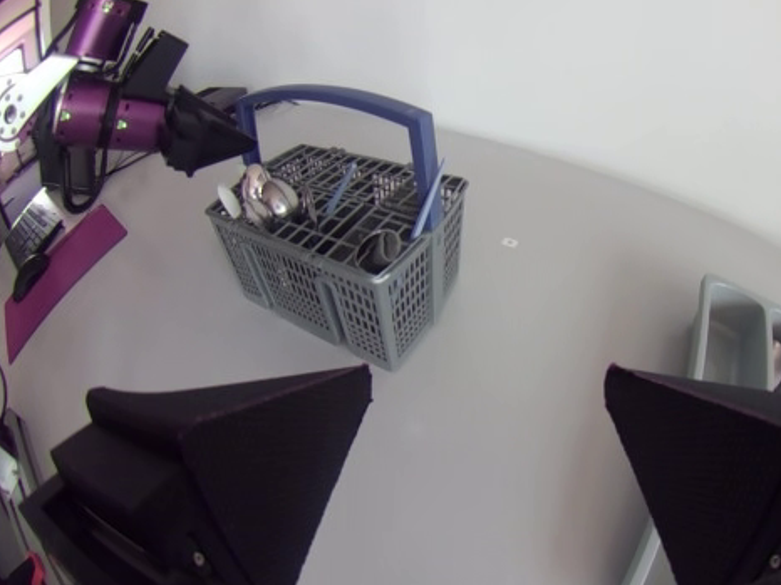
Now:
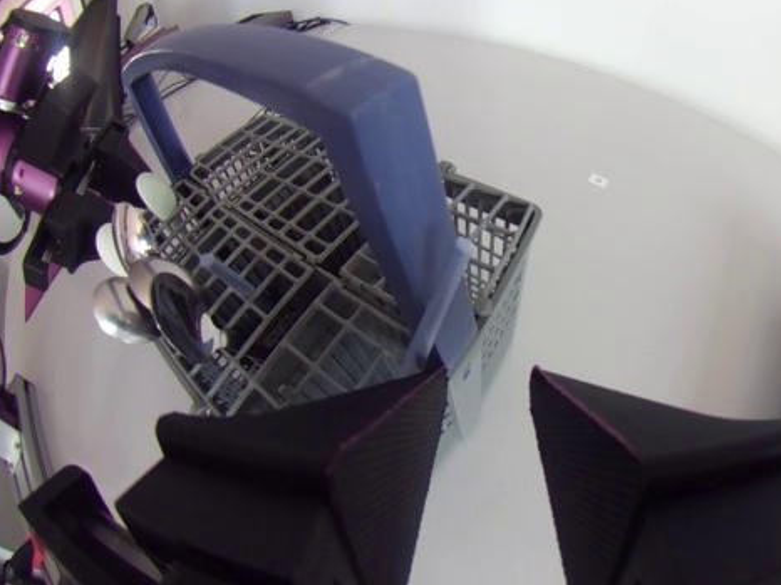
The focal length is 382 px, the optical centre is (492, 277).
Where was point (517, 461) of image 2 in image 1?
[456, 448]
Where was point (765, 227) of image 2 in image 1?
[654, 263]
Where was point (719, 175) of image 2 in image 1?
[614, 226]
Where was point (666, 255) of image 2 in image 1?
[564, 294]
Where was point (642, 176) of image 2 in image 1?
[546, 235]
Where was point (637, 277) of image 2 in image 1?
[540, 312]
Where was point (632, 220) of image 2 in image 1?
[536, 270]
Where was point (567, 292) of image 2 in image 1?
[485, 327]
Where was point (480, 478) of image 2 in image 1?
[430, 462]
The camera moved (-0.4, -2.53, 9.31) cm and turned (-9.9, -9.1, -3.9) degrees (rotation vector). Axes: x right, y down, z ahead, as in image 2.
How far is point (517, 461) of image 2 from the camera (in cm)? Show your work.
Match in image 1: (456, 448)
Lens distortion: too large to triangulate
Depth by eye ≈ 20.9 cm
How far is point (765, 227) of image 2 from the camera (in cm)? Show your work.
Match in image 1: (654, 263)
Lens distortion: too large to triangulate
Depth by eye ≈ 33.4 cm
